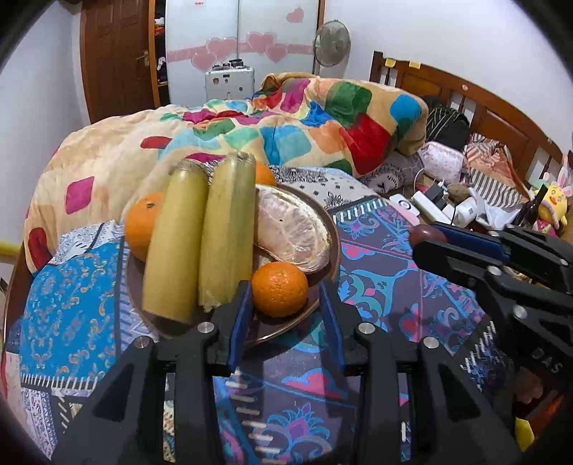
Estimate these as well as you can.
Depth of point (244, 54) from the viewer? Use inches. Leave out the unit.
56.0
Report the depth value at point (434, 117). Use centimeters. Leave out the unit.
78.0
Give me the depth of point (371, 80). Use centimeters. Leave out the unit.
126.9
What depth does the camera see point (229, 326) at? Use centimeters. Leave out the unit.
8.0
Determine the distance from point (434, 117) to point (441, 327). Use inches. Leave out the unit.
41.8
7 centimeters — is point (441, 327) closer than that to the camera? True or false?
False.
